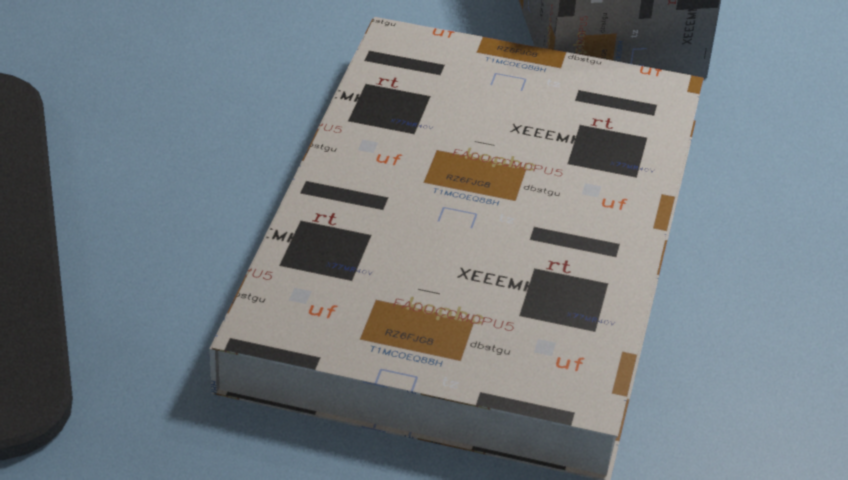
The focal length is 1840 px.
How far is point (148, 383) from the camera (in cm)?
67.1
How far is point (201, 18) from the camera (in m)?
0.84
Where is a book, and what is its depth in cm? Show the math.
Pixel: (468, 249)
Opposite edges: (284, 197), (657, 280)
Size in the image = √((657 − 284)² + (280 − 197)²) = 382 px
Physical size ≈ 14.8 cm
Depth = focal length × physical size / size in the image = 1840 × 14.8 / 382 = 71.3 cm
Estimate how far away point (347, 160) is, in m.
0.73
